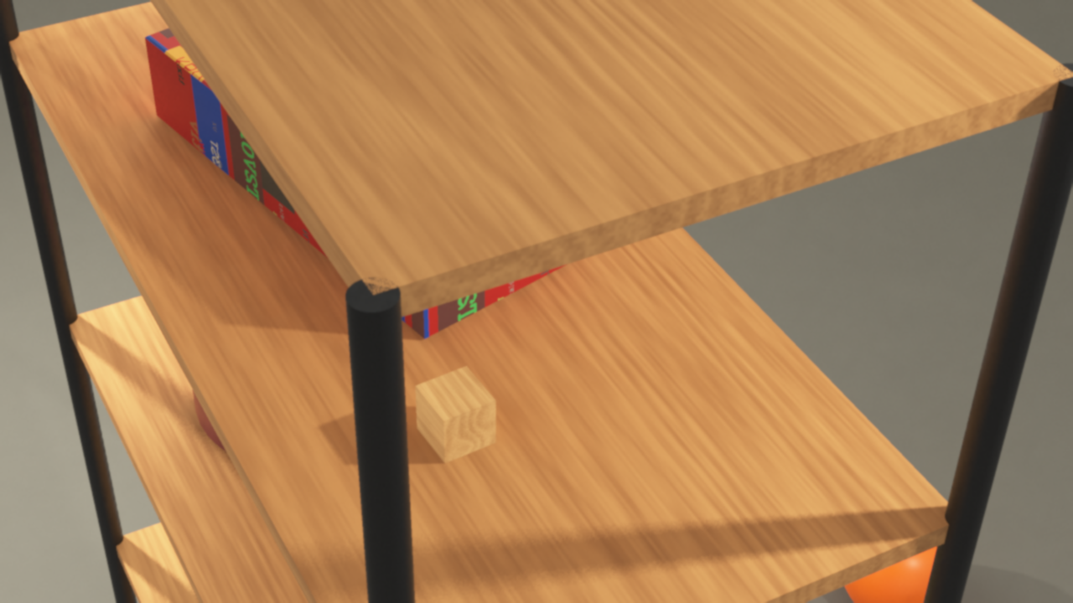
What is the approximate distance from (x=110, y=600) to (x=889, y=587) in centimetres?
53.0

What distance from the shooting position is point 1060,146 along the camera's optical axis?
0.449 metres

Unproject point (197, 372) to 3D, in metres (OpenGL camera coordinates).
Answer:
(-0.119, -0.025, -0.597)

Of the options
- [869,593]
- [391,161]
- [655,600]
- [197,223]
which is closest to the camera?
[391,161]

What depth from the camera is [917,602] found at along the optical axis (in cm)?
112.3

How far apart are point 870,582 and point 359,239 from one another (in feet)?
2.674

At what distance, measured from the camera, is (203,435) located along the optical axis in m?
0.810

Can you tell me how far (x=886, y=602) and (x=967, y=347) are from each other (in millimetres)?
333

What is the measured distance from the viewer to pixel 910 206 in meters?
1.539

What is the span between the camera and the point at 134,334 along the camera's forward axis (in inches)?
34.09

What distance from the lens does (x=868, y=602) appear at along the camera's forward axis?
113.7cm

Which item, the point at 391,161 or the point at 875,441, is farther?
the point at 875,441

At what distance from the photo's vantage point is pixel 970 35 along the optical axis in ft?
1.496

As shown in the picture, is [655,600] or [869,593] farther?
[869,593]

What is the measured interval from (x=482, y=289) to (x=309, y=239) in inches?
10.97

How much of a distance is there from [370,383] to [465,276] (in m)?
0.032

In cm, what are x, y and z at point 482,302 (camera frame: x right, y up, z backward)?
(-2.0, 0.0, -62.2)

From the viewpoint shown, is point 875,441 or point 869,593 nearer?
point 875,441

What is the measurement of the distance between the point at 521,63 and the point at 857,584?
77.2 cm

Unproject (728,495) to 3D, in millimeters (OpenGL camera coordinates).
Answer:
(63, -63, -555)

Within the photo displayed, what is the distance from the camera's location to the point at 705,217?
40.5cm

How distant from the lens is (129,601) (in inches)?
39.77

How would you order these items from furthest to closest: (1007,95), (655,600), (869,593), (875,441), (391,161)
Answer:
(869,593) > (875,441) > (655,600) > (1007,95) > (391,161)
